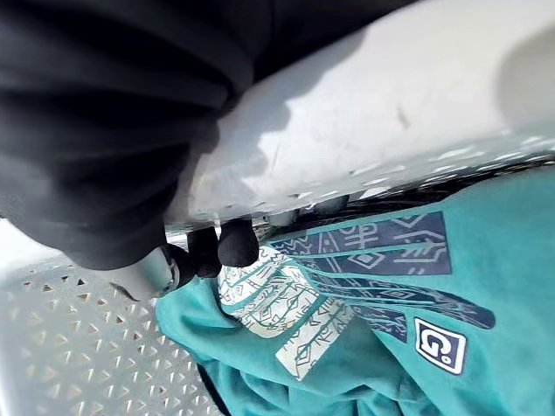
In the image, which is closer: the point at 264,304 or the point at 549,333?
the point at 549,333

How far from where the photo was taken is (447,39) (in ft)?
0.152

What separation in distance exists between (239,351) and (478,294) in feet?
0.455

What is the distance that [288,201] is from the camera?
8.3 cm

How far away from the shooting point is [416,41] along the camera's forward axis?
4.8cm

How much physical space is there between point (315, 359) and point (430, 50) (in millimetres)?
166

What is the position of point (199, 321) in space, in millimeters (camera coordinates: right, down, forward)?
(-53, 77, 174)

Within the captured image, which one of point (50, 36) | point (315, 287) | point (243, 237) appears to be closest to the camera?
point (50, 36)

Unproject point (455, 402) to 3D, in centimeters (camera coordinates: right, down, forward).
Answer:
(8.9, 9.7, 12.8)

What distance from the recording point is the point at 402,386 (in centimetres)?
15.2

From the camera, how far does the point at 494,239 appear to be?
9.3 centimetres

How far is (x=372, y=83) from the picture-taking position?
0.053 metres

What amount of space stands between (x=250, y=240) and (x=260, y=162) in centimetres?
5.1

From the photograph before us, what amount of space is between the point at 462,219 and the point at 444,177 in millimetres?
17

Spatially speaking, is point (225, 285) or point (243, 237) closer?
point (243, 237)

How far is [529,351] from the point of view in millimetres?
102

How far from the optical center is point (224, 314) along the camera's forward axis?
17.5 centimetres

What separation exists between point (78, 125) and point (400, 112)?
0.057 m

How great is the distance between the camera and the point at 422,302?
0.371 ft

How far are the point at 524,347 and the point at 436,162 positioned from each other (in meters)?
0.095

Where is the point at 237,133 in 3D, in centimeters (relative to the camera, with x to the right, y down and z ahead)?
(-1.0, -1.7, 6.2)

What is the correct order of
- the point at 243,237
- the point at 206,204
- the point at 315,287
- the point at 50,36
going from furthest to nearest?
the point at 315,287 > the point at 243,237 > the point at 206,204 > the point at 50,36

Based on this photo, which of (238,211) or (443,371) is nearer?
(238,211)
